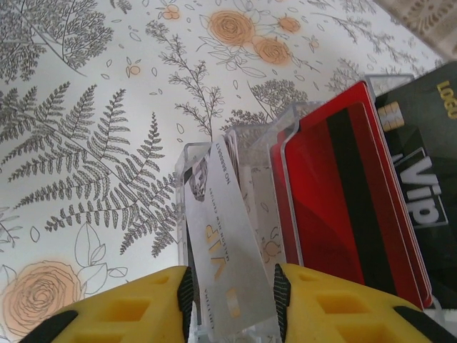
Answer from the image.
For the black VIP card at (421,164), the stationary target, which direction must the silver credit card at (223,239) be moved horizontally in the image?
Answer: right
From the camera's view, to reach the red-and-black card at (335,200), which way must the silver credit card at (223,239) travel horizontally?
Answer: right
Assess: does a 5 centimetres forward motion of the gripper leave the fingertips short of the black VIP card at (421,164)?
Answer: nope
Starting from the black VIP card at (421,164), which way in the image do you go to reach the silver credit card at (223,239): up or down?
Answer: down
